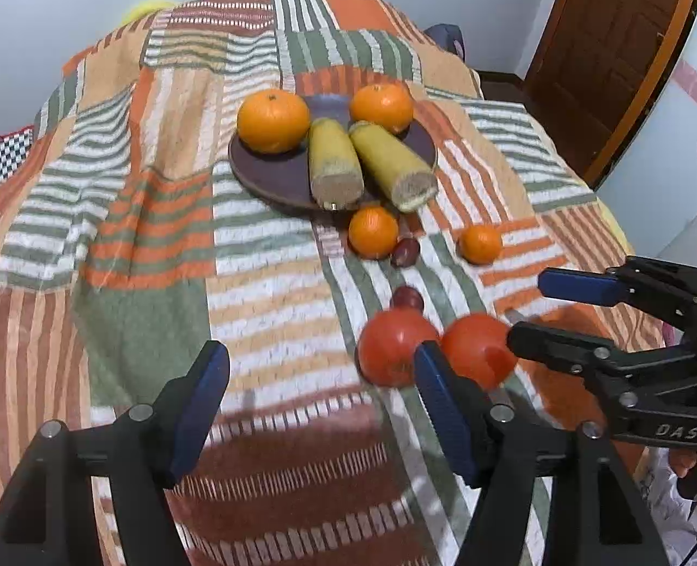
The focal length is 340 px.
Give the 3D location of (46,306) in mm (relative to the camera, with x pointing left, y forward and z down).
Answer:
(236, 183, 25)

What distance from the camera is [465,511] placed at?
0.487 ft

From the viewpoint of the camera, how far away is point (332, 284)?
0.744 ft

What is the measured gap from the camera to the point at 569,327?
22.3 centimetres

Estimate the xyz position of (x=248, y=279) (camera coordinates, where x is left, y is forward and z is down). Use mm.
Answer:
(69, 224, -2)

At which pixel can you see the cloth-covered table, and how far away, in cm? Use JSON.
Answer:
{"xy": [148, 247], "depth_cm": 22.8}

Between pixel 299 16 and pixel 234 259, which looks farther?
pixel 299 16

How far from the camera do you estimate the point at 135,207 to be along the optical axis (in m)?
0.23

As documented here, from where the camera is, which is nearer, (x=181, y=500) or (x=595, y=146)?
(x=181, y=500)

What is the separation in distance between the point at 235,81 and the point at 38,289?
13.12 inches

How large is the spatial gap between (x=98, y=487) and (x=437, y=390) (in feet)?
0.65

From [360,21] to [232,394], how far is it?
22.79 inches

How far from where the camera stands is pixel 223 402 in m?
0.18

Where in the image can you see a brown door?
[611, 18]

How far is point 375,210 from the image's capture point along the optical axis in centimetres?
23.5

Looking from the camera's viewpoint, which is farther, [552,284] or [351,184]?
[351,184]

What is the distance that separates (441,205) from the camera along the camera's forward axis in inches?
10.77

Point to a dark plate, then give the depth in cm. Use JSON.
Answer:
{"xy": [279, 176], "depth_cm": 26.9}

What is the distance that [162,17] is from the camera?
0.34 metres

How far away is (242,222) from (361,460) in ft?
0.61
